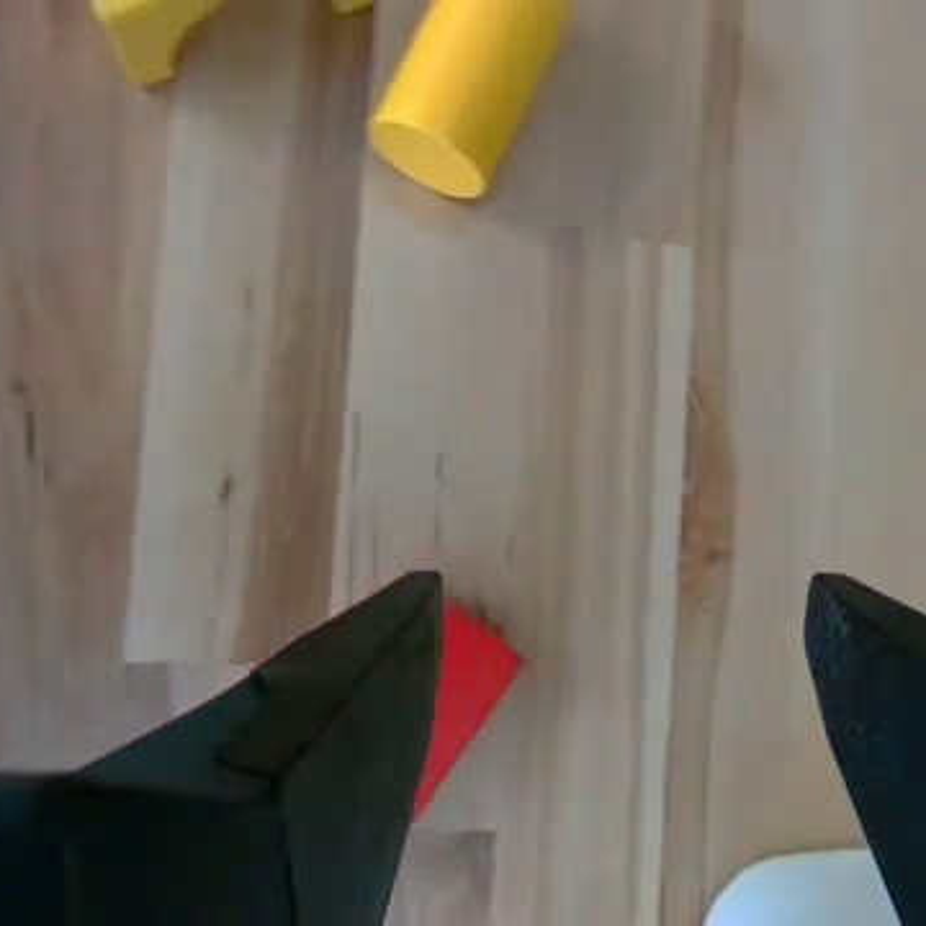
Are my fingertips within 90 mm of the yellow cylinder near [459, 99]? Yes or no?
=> no
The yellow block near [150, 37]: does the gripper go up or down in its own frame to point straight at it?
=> up
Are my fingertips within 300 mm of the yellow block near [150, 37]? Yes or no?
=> yes
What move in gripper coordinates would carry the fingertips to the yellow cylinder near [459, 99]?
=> left 33 mm / up 70 mm / forward 101 mm
